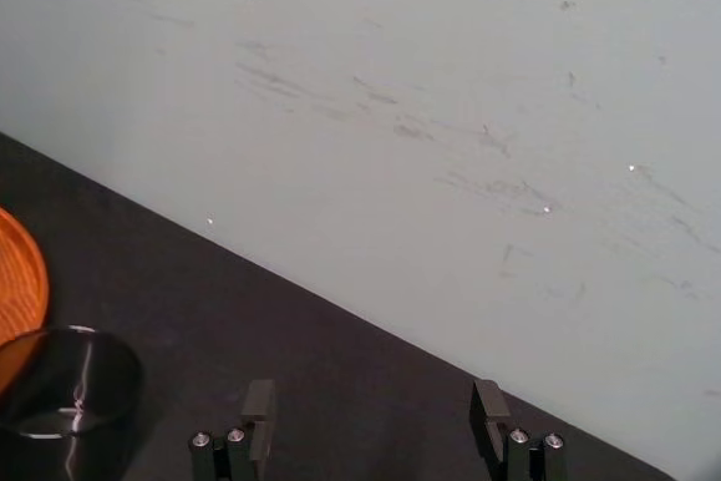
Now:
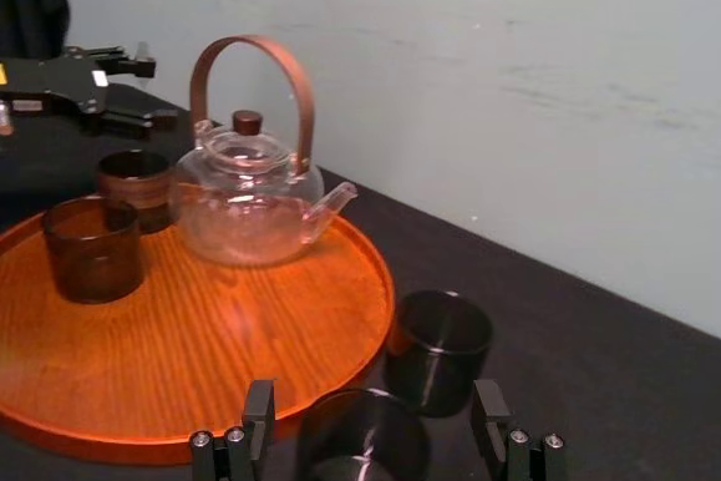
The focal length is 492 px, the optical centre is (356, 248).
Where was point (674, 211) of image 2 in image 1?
[414, 227]
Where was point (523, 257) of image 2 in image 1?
[261, 271]
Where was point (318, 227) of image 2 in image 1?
out of view
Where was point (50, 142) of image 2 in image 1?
out of view
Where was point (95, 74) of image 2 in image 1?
out of view
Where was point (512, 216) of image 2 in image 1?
[252, 222]
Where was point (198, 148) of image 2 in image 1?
out of view
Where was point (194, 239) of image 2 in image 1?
out of view
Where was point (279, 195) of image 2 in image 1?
out of view
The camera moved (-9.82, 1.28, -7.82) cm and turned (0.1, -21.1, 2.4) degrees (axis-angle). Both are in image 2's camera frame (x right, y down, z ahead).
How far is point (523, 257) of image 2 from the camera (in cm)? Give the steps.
Same point in image 1: (261, 271)
Lens distortion: small
With the camera's turn undone = (261, 271) rotated by (-0.1, 21.1, -2.4) degrees = (445, 272)
Shift in x = 445 − 523 = -78 px
Pixels from centre = 445 − 356 = 89 px
Depth = (focal length × move right − pixels from centre × move ahead) ÷ shift = (492 × (-9.82) − 89 × (-7.82)) ÷ (-78) = (-4831.44 − (-695.98)) ÷ (-78) = -4135.46 ÷ (-78) = 53.0 cm
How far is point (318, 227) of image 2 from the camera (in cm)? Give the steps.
Same point in image 1: out of view, so can't triangulate
Estimated depth ≈ 43.4 cm
